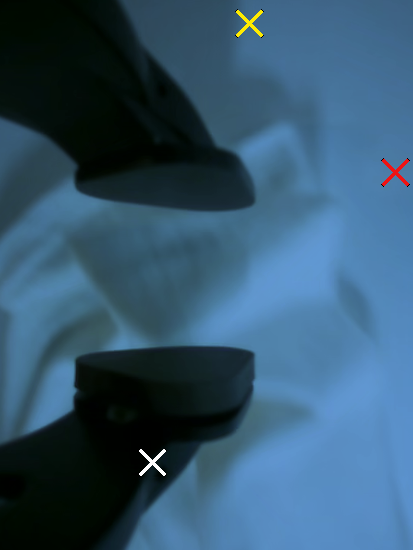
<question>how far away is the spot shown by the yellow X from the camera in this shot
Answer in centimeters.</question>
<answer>16.7 cm or so.</answer>
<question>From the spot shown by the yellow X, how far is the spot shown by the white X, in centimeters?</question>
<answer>The distance is about 16.4 cm.</answer>
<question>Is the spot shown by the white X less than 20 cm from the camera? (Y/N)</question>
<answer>Y.</answer>
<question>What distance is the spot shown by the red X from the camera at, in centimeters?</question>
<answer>Approximately 16.0 cm.</answer>
